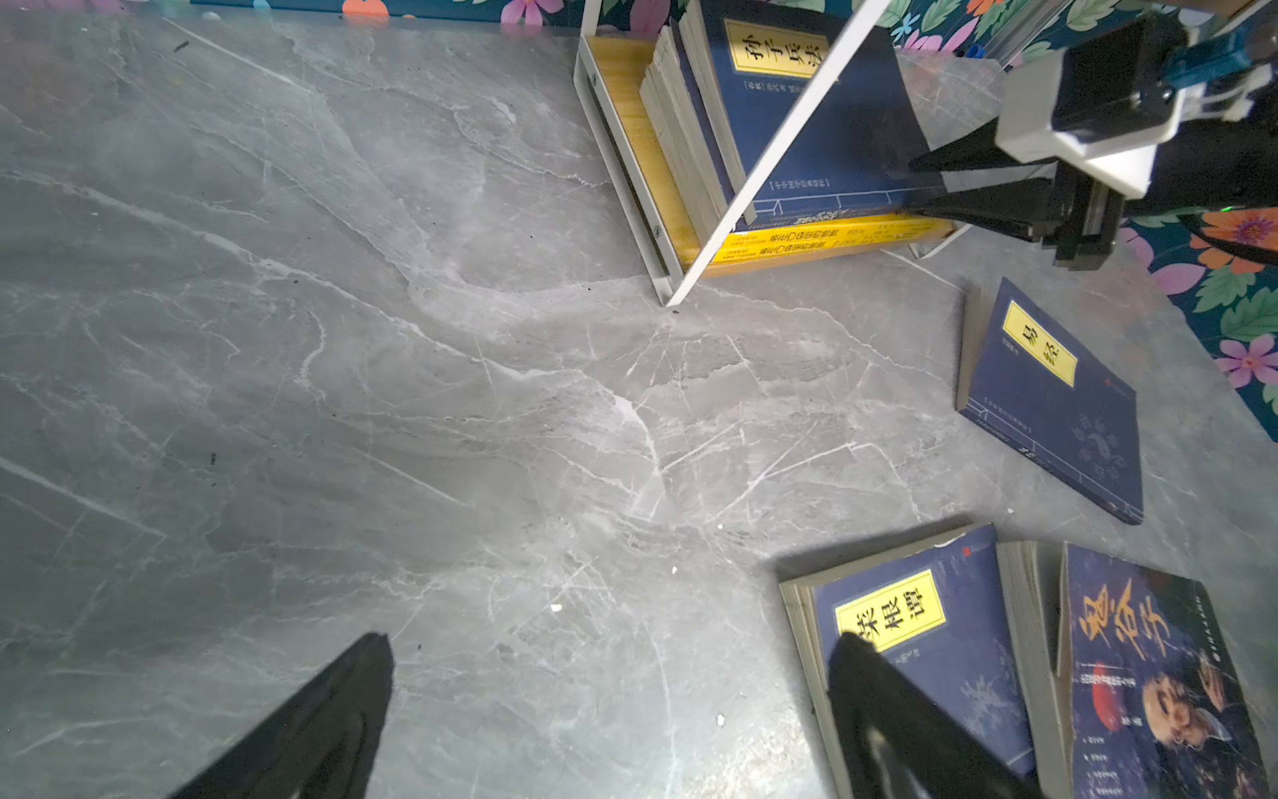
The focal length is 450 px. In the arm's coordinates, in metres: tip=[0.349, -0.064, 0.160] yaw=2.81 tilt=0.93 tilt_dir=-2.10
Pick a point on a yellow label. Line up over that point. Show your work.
Yellow label: at (898, 611)
Spot straight below the gripper: (532, 644)
Gap right in the picture ≈ 0.222 m
Gap up in the picture ≈ 0.013 m
Picture right, in the arm's axes = (cos(yaw), sin(yaw)) = (cos(2.81), sin(2.81)) = (-0.946, 0.326)
Picture up, in the arm's axes = (-sin(yaw), cos(yaw)) = (-0.326, -0.946)
Move = gap right × picture right + gap up × picture up = 0.222 × (-0.946, 0.326) + 0.013 × (-0.326, -0.946) = (-0.214, 0.060) m
New position = tip + move = (0.349, -0.064) + (-0.214, 0.060) = (0.135, -0.004) m
Length of the move = √((-0.214)² + 0.060²) = 0.222 m
Lined up already (within 0.02 m)? 0.222 ≥ 0.02, so no
